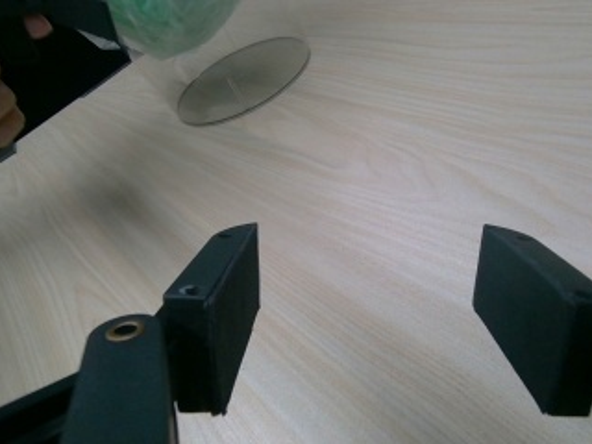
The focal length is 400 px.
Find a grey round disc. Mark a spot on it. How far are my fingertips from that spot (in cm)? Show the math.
Where the fingertips would meet: pixel (360, 245), depth ≈ 11.2 cm
Grey round disc: pixel (256, 71), depth ≈ 38.7 cm
Forward = object depth − fingertip depth = 38.7 − 11.2 = 27.5 cm
Right of the fingertips ≈ -7.9 cm
Down from the fingertips ≈ -15.2 cm
Total distance = √(forward² + right² + down²) = √(27.5² + (-7.9)² + (-15.2)²) = 32.4 cm
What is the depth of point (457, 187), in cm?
20.9
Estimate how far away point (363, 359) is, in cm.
16.7
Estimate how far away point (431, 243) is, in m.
0.19
